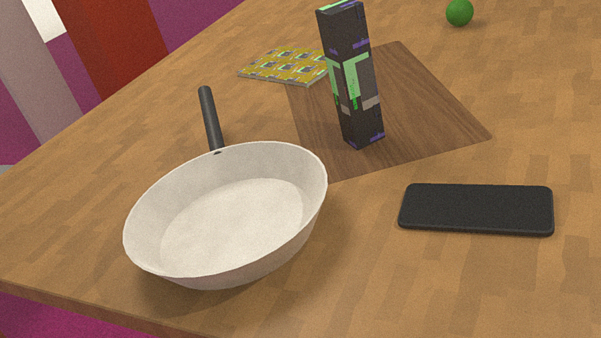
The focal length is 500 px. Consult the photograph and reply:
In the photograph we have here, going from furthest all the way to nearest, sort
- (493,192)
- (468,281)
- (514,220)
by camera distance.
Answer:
(493,192), (514,220), (468,281)

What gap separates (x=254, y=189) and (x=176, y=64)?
2.011 ft

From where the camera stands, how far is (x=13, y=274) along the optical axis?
0.621 metres

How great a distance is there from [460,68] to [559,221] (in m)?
0.380

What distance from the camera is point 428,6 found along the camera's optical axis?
3.510ft

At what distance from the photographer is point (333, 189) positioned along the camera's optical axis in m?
0.609

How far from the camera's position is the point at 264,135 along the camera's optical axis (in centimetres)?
76.4

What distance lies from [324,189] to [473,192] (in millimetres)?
159

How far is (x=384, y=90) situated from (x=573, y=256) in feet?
1.377

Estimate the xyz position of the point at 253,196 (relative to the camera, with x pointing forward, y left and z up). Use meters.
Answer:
(0.631, 0.060, -0.034)

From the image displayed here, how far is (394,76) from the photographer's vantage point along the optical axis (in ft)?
2.710

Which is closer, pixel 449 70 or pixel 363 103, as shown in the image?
pixel 363 103

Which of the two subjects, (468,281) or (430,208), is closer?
(468,281)

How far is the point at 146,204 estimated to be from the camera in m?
0.612

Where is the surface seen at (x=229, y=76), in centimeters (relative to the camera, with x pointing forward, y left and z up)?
(100.5, 14.4, 18.6)

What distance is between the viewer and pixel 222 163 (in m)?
0.667

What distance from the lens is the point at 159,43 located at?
2.450 meters

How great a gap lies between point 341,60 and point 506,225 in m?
0.265

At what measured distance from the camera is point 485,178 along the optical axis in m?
0.559

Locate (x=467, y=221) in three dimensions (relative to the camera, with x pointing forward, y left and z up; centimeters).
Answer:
(49.8, -16.8, -5.3)

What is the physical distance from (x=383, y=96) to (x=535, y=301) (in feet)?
1.417

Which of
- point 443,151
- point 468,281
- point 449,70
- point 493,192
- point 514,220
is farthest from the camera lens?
point 449,70
